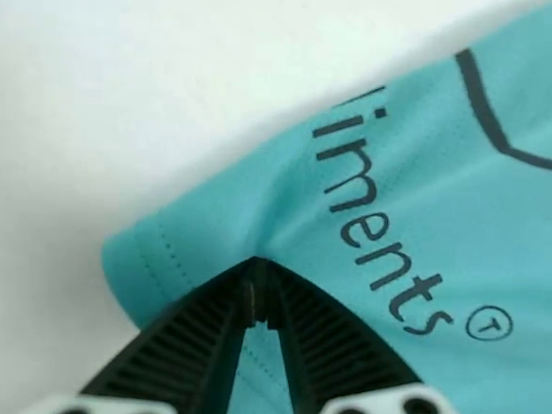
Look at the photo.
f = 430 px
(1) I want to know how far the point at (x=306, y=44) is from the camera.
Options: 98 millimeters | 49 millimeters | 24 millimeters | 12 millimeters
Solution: 98 millimeters
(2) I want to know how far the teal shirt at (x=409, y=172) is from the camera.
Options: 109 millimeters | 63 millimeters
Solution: 109 millimeters
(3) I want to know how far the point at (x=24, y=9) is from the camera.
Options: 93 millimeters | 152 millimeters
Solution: 93 millimeters
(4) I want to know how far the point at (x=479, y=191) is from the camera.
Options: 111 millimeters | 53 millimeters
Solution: 111 millimeters
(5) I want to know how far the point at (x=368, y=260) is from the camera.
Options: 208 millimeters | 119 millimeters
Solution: 119 millimeters
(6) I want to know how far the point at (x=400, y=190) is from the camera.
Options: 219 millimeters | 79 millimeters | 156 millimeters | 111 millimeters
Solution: 111 millimeters
